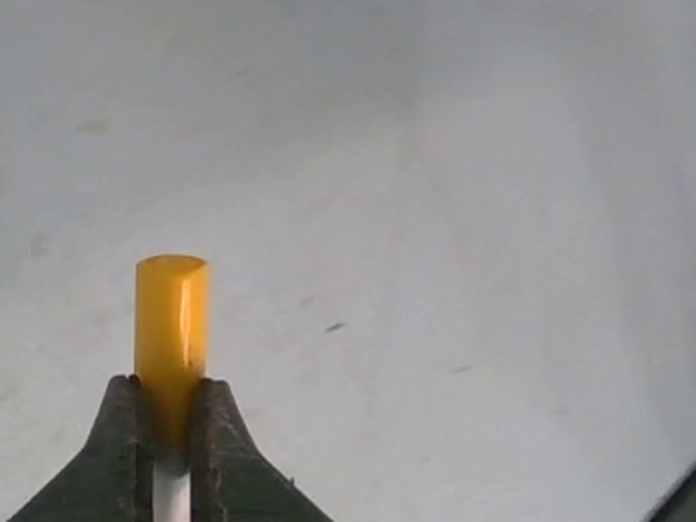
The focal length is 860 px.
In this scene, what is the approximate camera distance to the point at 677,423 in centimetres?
42.6

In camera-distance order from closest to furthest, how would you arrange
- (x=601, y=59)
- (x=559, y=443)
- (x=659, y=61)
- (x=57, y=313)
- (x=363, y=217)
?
(x=57, y=313), (x=363, y=217), (x=559, y=443), (x=601, y=59), (x=659, y=61)

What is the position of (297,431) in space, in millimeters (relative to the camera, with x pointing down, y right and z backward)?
(54, -17, -273)

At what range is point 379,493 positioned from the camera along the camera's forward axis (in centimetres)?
29.5

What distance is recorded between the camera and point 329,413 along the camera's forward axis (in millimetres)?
283

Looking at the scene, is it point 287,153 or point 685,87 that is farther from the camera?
point 685,87

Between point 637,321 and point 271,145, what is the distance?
0.21 m

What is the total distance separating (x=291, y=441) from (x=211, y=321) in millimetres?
48

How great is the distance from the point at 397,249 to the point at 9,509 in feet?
0.52

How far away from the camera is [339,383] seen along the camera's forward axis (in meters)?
0.29

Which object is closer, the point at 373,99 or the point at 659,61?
the point at 373,99

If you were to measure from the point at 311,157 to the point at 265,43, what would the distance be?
39 mm

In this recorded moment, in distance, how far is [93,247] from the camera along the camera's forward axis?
0.751ft

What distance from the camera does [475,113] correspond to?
1.125 feet

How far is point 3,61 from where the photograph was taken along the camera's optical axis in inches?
8.49

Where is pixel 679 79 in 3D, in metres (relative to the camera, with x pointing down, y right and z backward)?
(-0.086, 0.154, -0.447)

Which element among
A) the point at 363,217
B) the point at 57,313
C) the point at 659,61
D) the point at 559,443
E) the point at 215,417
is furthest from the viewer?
the point at 659,61

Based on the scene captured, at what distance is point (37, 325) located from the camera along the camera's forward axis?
21.6cm

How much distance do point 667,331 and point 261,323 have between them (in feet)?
0.76

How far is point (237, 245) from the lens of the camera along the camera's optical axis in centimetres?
26.2

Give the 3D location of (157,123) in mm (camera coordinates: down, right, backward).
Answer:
(-40, -56, -246)

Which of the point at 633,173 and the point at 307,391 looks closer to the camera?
the point at 307,391

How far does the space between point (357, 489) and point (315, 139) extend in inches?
4.60
